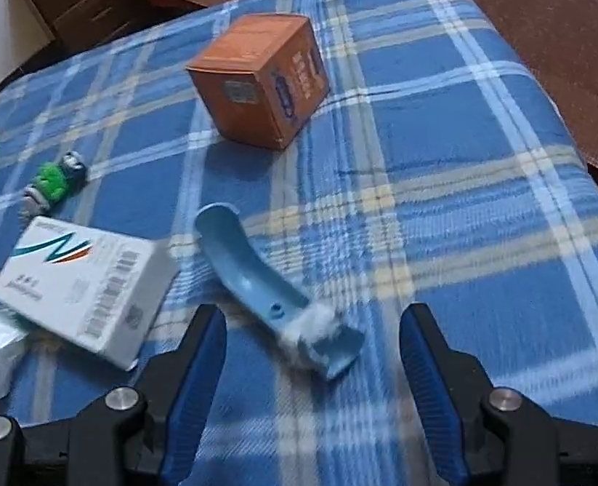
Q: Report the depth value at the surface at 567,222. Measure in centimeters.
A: Around 14.2cm
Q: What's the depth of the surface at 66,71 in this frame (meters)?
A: Around 0.338m
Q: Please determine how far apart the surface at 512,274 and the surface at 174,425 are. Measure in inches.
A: Around 4.6in
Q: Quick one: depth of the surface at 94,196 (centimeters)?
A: Around 22.6cm
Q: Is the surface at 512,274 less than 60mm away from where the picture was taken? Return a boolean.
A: False
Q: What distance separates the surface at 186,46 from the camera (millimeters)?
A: Around 292mm
